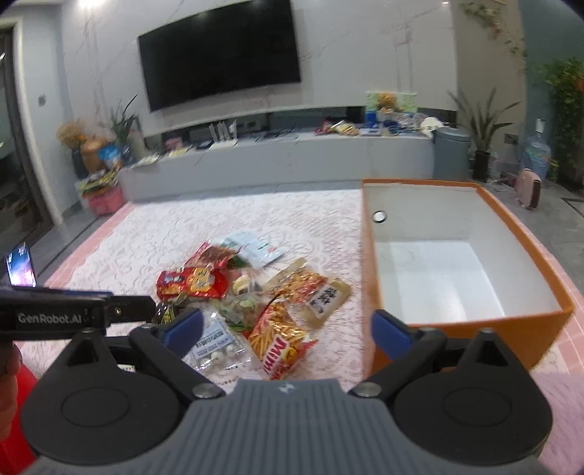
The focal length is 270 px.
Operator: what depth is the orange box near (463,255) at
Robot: The depth is 40.0 centimetres.
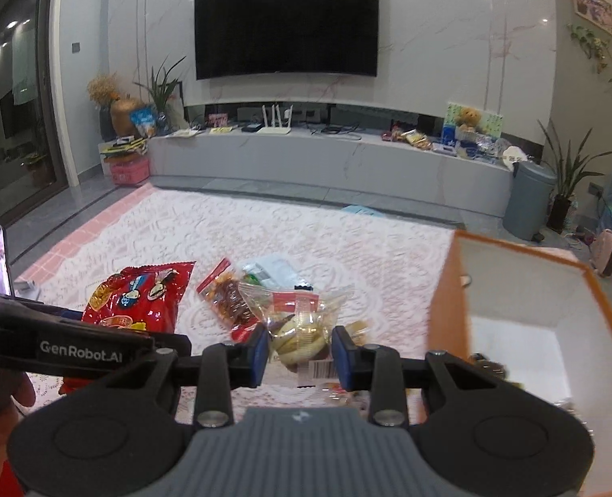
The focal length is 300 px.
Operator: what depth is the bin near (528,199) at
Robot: The depth is 122.3 centimetres.
